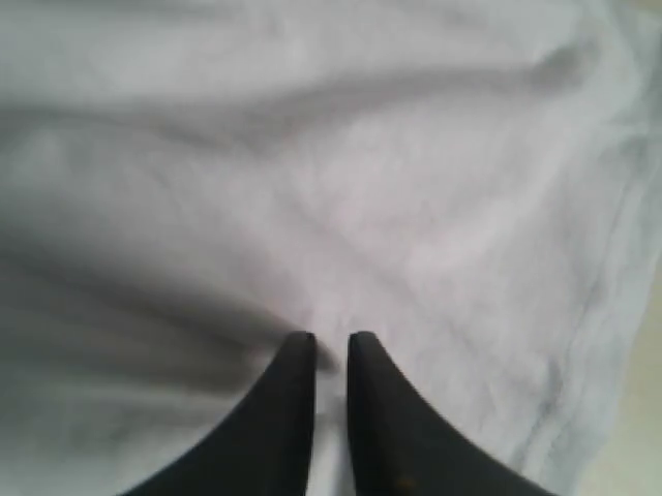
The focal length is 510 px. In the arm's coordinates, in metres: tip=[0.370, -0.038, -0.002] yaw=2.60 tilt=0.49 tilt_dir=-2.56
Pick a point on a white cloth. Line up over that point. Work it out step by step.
White cloth: at (428, 175)
Spot straight below the gripper: (306, 347)
Gap right in the picture: about 0.039 m
Gap up in the picture: about 0.052 m
Picture right, in the arm's axes = (cos(yaw), sin(yaw)) = (cos(2.60), sin(2.60)) = (-0.857, 0.516)
Picture up, in the arm's axes = (-sin(yaw), cos(yaw)) = (-0.516, -0.857)
Move = gap right * picture right + gap up * picture up = 0.039 * (-0.857, 0.516) + 0.052 * (-0.516, -0.857) = (-0.060, -0.024) m
Goal = tip + move = (0.370, -0.038) + (-0.060, -0.024) = (0.310, -0.062) m
Distance to move = sqrt((-0.060)^2 + (-0.024)^2) = 0.065 m
Lined up before moving (within 0.02 m)? 0.065 >= 0.02, so no
